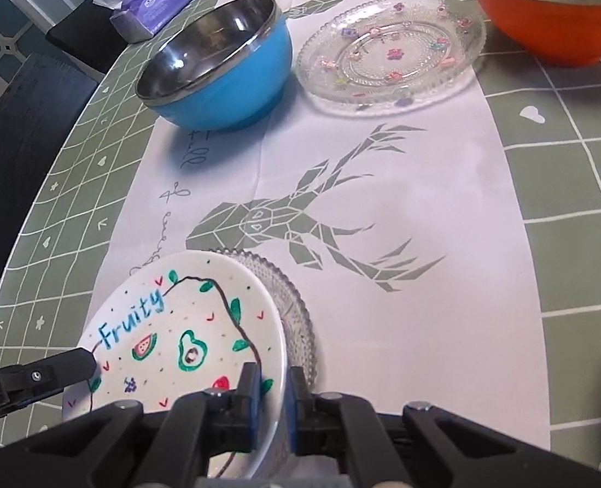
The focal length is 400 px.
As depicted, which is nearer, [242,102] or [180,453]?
[180,453]

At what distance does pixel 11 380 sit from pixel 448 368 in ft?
0.638

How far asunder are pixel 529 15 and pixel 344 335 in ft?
0.663

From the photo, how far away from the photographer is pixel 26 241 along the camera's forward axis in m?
0.404

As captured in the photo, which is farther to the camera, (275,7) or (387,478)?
(275,7)

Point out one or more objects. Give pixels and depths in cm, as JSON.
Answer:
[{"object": "Fruity plate", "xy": [193, 326], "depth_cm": 18.3}, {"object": "blue bowl", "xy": [220, 69], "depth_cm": 24.1}]

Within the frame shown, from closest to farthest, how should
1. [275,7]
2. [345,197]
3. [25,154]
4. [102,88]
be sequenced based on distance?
1. [345,197]
2. [275,7]
3. [25,154]
4. [102,88]

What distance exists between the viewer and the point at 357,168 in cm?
23.7

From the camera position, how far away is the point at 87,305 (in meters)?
0.286

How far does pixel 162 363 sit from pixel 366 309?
0.100m

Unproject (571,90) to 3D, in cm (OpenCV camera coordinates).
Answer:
(16.6, -9.7, 19.9)

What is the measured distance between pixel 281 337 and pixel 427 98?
0.182 meters

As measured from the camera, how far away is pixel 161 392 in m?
0.173

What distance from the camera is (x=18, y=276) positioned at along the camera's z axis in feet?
1.218

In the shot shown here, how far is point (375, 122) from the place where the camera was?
9.84 inches

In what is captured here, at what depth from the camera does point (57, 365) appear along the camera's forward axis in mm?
180

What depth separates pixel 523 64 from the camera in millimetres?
225

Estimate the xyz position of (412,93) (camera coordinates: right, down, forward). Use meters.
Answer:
(0.074, -0.099, 0.251)
